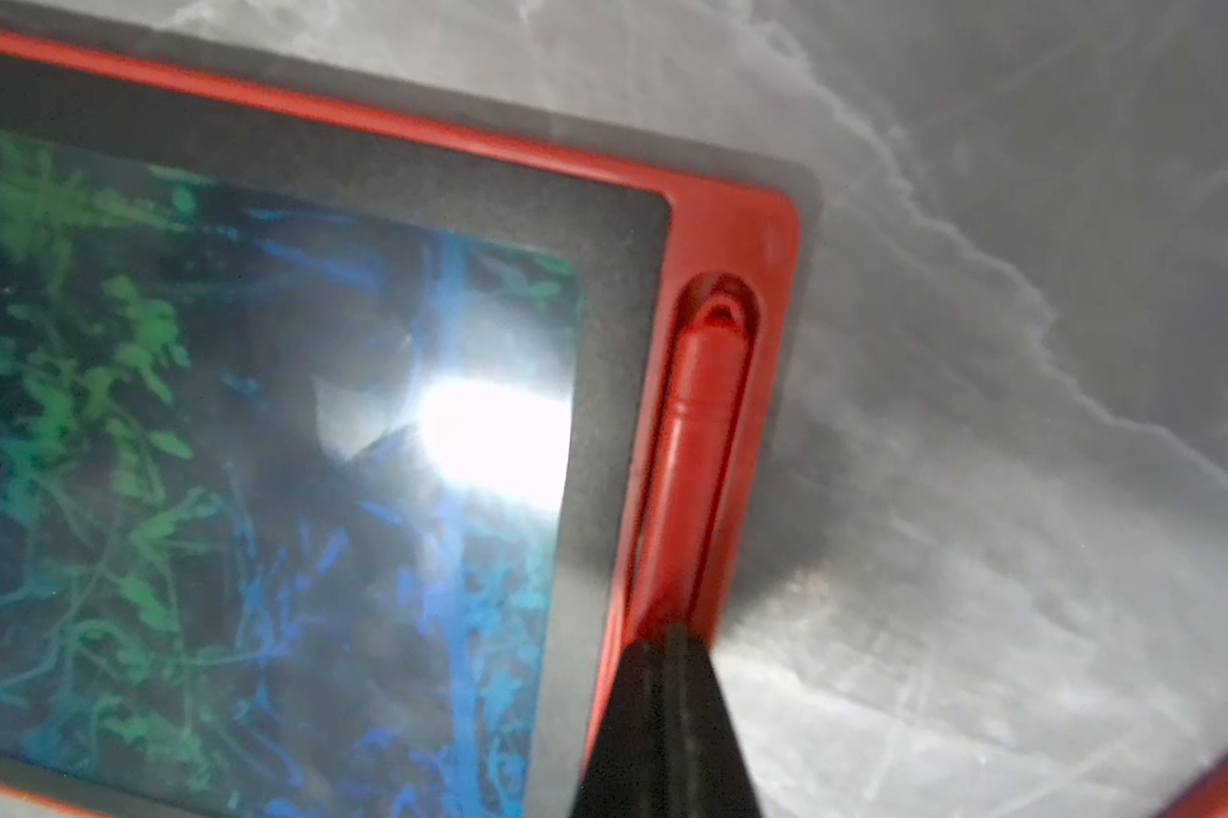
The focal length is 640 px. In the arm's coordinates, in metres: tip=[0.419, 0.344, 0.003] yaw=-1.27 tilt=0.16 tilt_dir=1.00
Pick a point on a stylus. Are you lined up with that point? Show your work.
Stylus: at (710, 352)
Where the gripper would land: (633, 667)
Offset right in the image ≈ 0.009 m
Offset up in the image ≈ 0.050 m
Image right, in the arm's axes = (cos(yaw), sin(yaw)) = (cos(-1.27), sin(-1.27)) = (0.296, -0.955)
Image up, in the arm's axes = (-sin(yaw), cos(yaw)) = (0.955, 0.296)
Move = offset right × image right + offset up × image up = 0.009 × (0.296, -0.955) + 0.050 × (0.955, 0.296) = (0.050, 0.006) m
Goal = tip + move = (0.419, 0.344) + (0.050, 0.006) = (0.469, 0.350) m
Distance to move = √(0.050² + 0.006²) = 0.050 m
Lined up (within 0.02 m)? 0.050 ≥ 0.02, so no
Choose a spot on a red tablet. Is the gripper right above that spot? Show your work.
Red tablet: at (232, 415)
Where the gripper would land: (633, 667)
Offset right in the image ≈ -0.058 m
Offset up in the image ≈ 0.037 m
Image right, in the arm's axes = (cos(yaw), sin(yaw)) = (cos(-1.27), sin(-1.27)) = (0.296, -0.955)
Image up, in the arm's axes = (-sin(yaw), cos(yaw)) = (0.955, 0.296)
Move = offset right × image right + offset up × image up = -0.058 × (0.296, -0.955) + 0.037 × (0.955, 0.296) = (0.018, 0.066) m
Goal = tip + move = (0.419, 0.344) + (0.018, 0.066) = (0.437, 0.410) m
Distance to move = √(0.018² + 0.066²) = 0.068 m
Lined up (within 0.02 m)? 0.068 ≥ 0.02, so no
